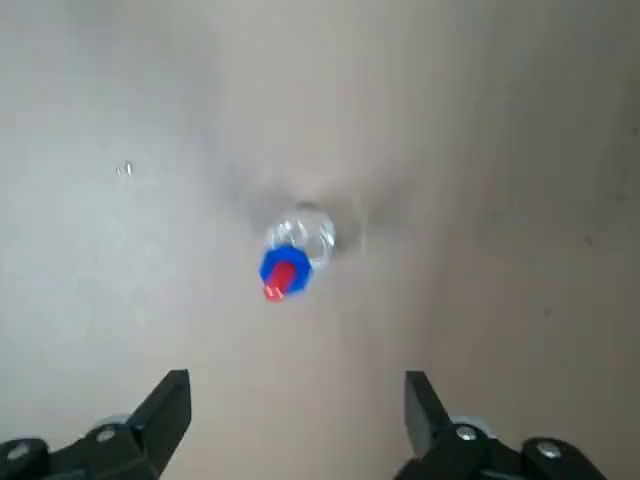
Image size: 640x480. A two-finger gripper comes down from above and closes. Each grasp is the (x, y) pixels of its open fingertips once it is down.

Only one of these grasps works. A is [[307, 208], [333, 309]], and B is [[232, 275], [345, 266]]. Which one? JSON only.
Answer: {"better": "B", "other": "slips"}

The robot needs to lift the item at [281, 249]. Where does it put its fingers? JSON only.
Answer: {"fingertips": [[243, 240], [338, 277]]}

